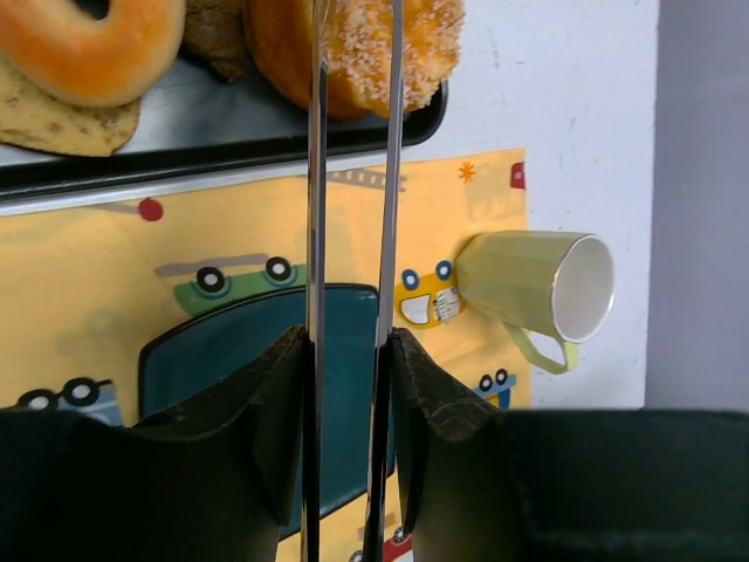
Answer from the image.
With the camera looking straight north, which compass direction, west or east, leads from the pale green cup toward the doughnut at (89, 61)?
a: east
b: west
b: west

Would the left-right distance between the pale green cup and the doughnut start shrinking if the pale green cup rolled toward the left of the picture?
a: yes
b: no
a: yes

To make 'the pale green cup is ___ the camera than the doughnut' true, which would you put in the blank, closer to or farther from?
a: farther from
b: closer to
a: farther from

